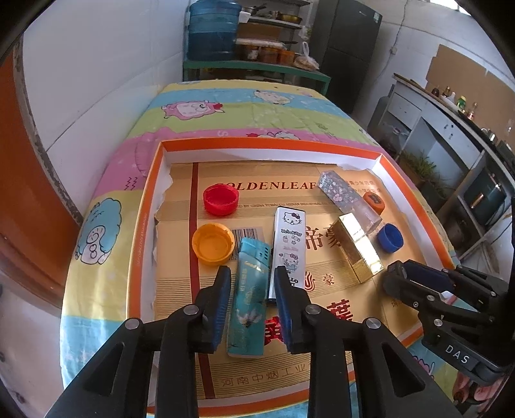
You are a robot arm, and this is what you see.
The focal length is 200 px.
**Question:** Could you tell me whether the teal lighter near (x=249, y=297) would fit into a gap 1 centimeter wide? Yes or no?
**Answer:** No.

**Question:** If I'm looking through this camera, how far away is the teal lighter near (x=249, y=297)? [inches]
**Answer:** 4.7 inches.

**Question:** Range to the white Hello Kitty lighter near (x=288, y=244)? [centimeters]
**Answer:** 14.5 centimeters.

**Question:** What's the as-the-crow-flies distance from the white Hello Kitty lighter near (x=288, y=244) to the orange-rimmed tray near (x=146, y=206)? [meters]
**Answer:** 0.112 meters.

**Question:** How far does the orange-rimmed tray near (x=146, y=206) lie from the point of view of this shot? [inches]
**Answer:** 5.4 inches.

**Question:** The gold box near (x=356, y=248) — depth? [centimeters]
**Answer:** 14.8 centimeters.

